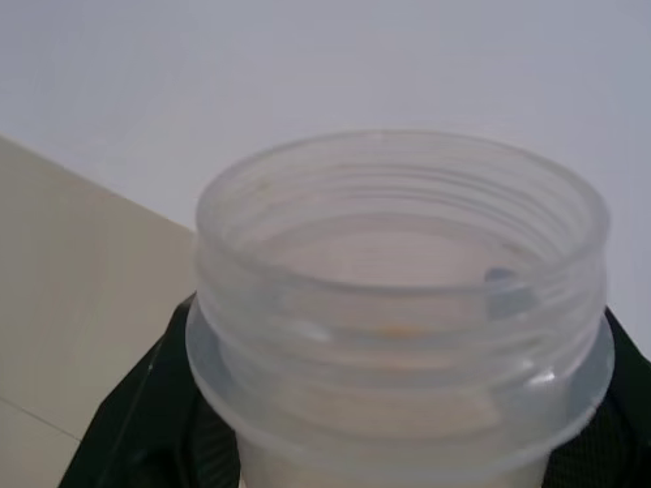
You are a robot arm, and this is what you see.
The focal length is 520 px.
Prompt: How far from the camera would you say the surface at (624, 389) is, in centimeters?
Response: 6.4 cm.

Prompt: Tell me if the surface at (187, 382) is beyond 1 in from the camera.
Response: Yes.

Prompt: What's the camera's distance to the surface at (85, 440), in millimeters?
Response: 61 mm.

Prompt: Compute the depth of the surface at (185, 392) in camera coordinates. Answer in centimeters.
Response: 6.3 cm.

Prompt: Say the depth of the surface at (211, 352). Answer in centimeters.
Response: 6.5 cm.

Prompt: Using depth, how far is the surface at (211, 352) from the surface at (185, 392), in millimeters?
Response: 6 mm.

